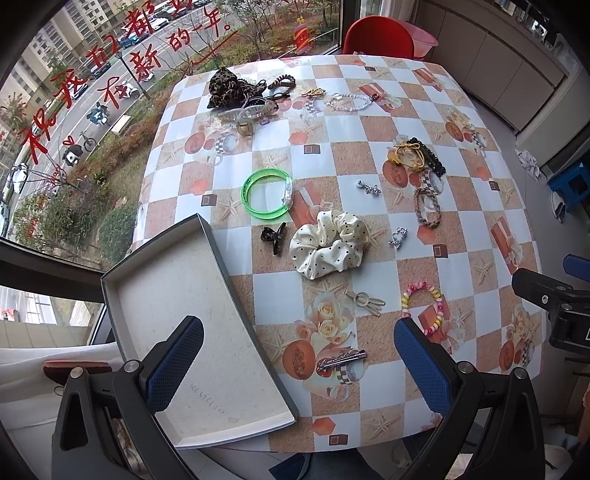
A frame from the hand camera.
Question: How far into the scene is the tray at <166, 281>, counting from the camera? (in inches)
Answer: Roughly 11.4in.

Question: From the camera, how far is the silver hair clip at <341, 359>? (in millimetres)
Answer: 256mm or so.

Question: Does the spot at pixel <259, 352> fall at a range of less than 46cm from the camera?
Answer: yep

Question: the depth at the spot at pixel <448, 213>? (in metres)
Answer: Depth: 0.294m.

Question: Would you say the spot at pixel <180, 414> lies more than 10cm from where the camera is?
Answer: yep

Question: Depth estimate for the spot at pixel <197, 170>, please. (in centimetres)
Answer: Somewhere near 33.6cm.

